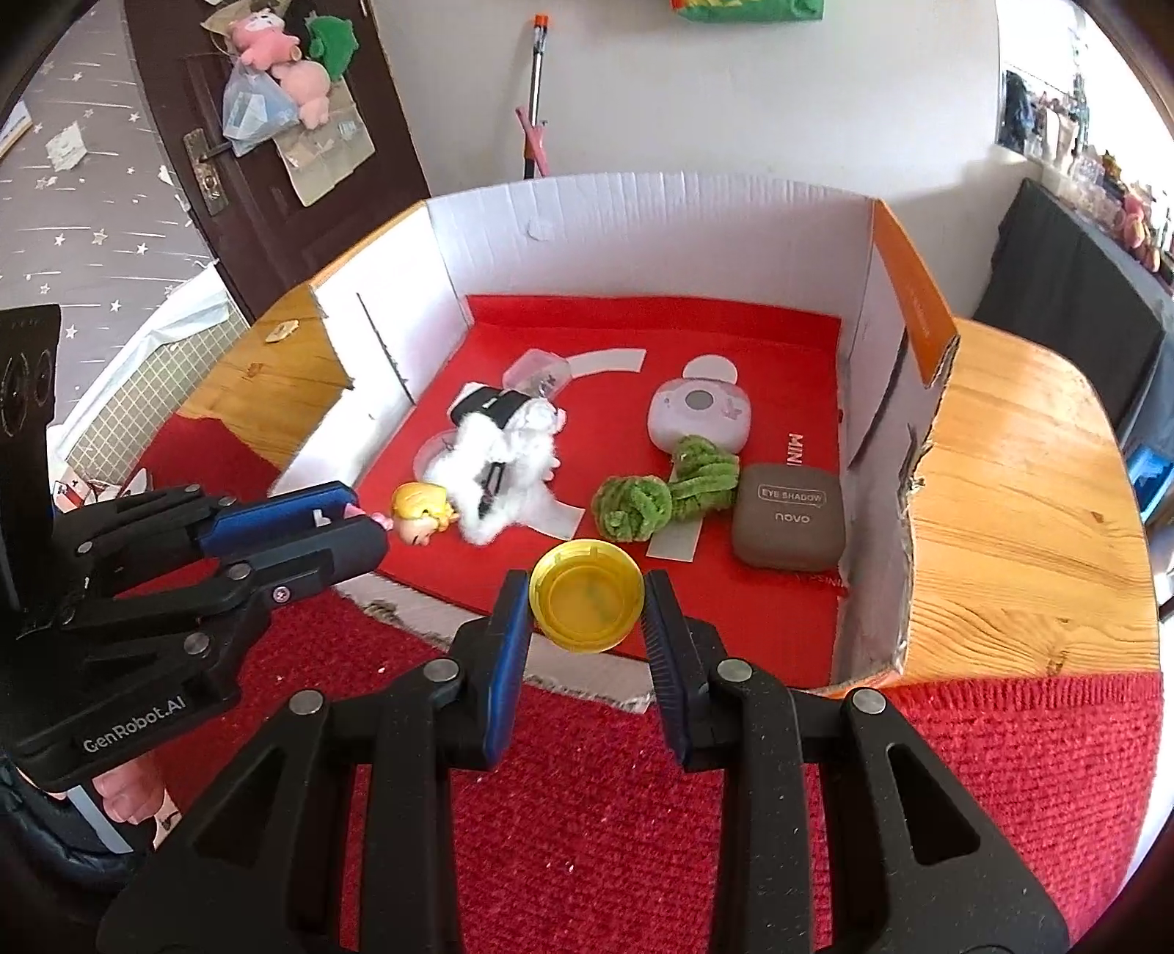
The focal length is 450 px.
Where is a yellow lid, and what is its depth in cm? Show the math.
Position in the image: (588, 604)
Edges: (587, 539), (587, 652)
Span in pixels = 652 - 539 = 113 px
Actual span ≈ 3.0 cm
Distance = focal length · actual span / span in pixels = 450 · 3.0 / 113 = 11.9 cm
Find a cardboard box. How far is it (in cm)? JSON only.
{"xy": [661, 221], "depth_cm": 22.5}
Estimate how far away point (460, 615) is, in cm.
17.6
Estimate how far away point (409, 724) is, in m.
0.062
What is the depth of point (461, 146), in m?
1.177
